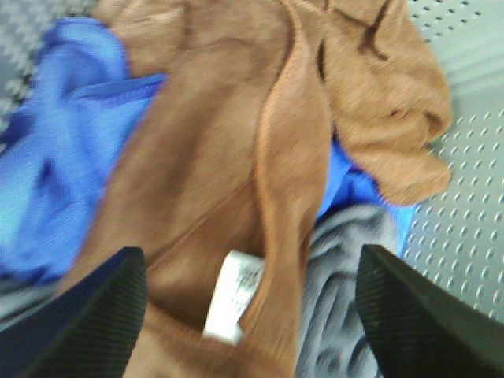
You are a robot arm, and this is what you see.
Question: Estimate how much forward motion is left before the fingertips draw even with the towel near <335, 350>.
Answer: 5.7 cm

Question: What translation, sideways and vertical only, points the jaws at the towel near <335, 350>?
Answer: 4.5 cm right, then 8.9 cm down

